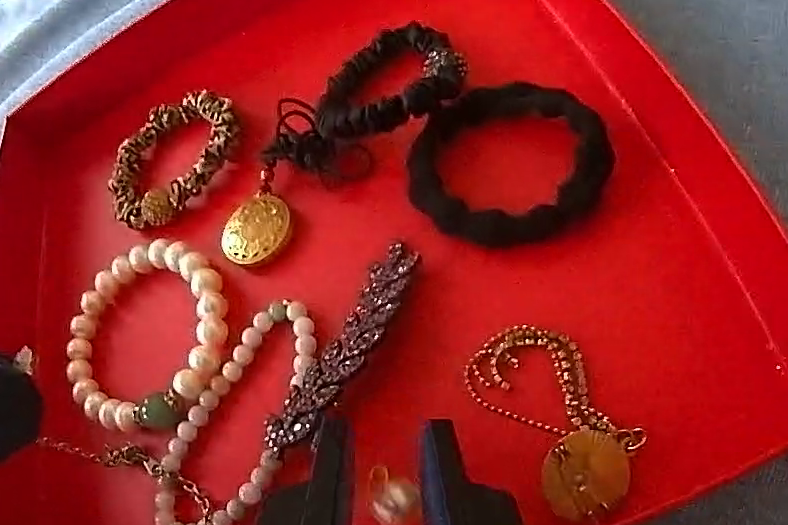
Tell me how wide the gold locket is. -> around 0.026 m
Between the small pearl earring at (393, 499) and the zebra-pattern scrunchie at (176, 159), how far is it? -> around 0.156 m
Which is further into the scene, the gold locket or the purple crystal clip? -> the gold locket
What depth does the camera see the red tray at? -> around 0.131 m
